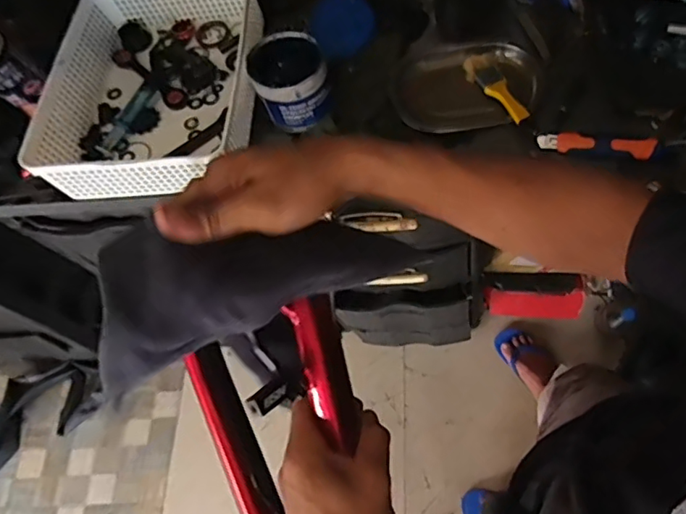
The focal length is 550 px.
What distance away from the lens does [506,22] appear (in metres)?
0.802

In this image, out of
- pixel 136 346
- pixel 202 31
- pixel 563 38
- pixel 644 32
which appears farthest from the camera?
pixel 202 31

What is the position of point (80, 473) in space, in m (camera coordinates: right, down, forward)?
(-0.640, 0.545, 1.604)

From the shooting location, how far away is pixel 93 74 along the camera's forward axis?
0.857 meters

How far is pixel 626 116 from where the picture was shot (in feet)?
2.257

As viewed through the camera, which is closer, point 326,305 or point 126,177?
point 326,305

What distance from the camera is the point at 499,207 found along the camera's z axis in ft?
1.248

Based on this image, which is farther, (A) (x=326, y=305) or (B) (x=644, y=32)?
(B) (x=644, y=32)

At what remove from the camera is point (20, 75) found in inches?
30.81

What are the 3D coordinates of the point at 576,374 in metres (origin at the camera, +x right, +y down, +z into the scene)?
(0.342, 0.174, 0.762)

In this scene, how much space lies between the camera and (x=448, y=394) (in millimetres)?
1475

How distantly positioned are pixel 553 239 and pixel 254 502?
0.333 meters

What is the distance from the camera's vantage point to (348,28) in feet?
2.771

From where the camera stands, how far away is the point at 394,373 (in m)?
1.528

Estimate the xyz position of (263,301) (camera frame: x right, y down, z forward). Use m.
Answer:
(-0.048, 0.028, 0.376)

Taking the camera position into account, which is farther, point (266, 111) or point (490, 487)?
point (490, 487)

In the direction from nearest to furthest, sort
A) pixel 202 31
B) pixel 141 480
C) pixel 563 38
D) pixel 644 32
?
pixel 644 32
pixel 563 38
pixel 202 31
pixel 141 480

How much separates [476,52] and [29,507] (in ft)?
5.127

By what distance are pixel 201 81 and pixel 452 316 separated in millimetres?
703

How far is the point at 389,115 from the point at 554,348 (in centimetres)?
92.4

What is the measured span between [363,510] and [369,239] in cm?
18.8

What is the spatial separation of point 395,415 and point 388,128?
38.27 inches

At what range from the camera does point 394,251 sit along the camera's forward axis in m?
0.426
